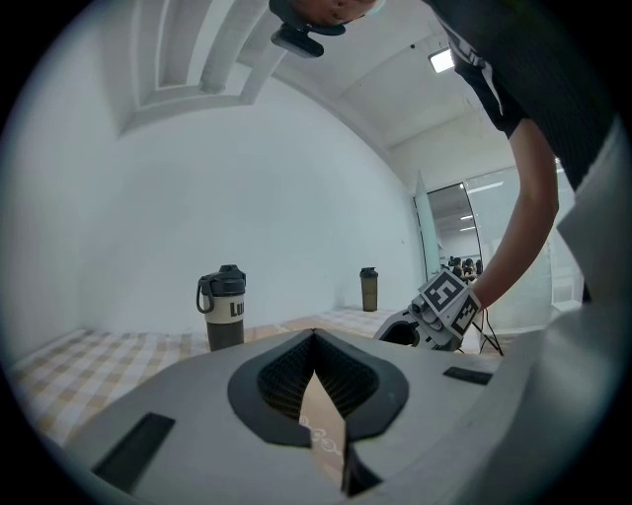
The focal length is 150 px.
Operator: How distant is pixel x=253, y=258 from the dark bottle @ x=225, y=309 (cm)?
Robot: ~32.8 cm
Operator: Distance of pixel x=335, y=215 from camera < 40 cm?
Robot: no
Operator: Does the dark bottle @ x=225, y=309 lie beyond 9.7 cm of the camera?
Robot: yes
